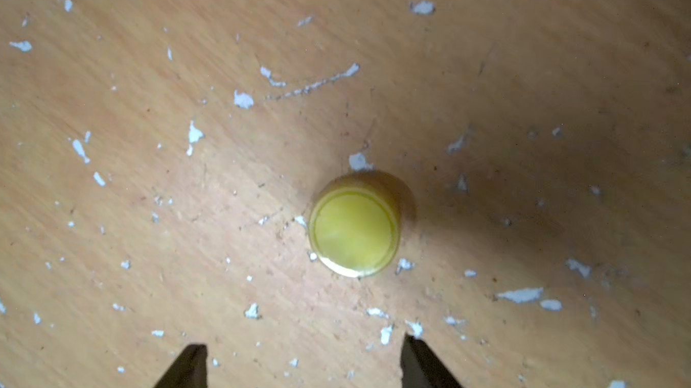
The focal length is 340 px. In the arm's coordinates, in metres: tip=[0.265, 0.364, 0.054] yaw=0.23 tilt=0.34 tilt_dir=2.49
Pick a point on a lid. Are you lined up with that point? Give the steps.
Lid: pixel (354, 228)
Where the gripper would land: (323, 274)
Gap right in the image ~ 0.013 m
Gap up in the image ~ 0.024 m
Image right, in the arm's axes = (cos(yaw), sin(yaw)) = (cos(0.23), sin(0.23)) = (0.974, 0.228)
Image up, in the arm's axes = (-sin(yaw), cos(yaw)) = (-0.228, 0.974)
Move = gap right * image right + gap up * image up = 0.013 * (0.974, 0.228) + 0.024 * (-0.228, 0.974) = (0.007, 0.026) m
Goal = tip + move = (0.265, 0.364) + (0.007, 0.026) = (0.272, 0.390) m
Length of the move = sqrt(0.007**2 + 0.026**2) = 0.027 m
Lined up (within 0.02 m)? 0.027 >= 0.02, so no
